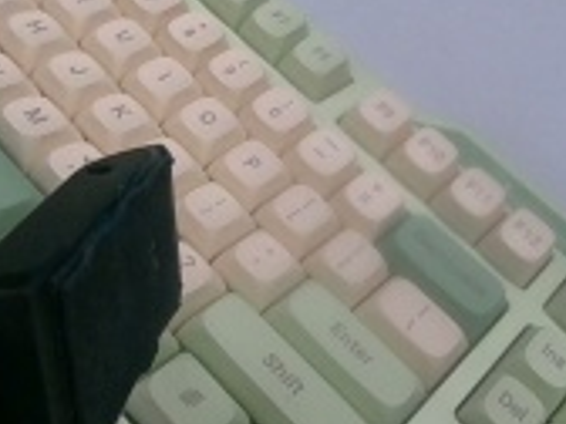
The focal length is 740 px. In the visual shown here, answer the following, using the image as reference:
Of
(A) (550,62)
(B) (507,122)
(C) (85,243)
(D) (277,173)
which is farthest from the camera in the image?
(A) (550,62)

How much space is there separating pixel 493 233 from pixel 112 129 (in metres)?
0.109

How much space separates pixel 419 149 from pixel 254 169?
0.051 metres

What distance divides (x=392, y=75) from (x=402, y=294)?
0.448ft

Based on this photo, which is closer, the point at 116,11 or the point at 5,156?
the point at 5,156

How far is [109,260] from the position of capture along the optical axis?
3.15 inches

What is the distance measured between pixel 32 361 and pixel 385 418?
11.6 cm

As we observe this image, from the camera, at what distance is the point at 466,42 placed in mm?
333

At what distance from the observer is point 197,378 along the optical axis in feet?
0.539

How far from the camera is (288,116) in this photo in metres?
0.214

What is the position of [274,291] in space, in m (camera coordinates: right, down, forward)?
(-0.001, 0.019, 0.183)

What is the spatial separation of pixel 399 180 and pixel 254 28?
0.068 m

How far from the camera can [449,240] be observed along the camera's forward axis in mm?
200

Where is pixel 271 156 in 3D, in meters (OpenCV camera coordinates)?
(-0.003, -0.016, 0.206)

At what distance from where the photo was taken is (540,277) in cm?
21.0

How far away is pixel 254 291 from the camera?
0.182m

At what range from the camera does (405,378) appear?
6.89 inches

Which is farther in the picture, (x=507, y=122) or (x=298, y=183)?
(x=507, y=122)

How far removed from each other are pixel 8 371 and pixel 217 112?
147 mm

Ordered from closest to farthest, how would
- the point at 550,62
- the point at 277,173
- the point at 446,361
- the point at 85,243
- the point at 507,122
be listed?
the point at 85,243, the point at 446,361, the point at 277,173, the point at 507,122, the point at 550,62

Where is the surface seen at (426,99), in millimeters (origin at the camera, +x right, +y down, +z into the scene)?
(60, -47, 296)

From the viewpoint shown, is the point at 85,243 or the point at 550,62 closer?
the point at 85,243

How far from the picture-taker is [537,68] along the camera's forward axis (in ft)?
1.099
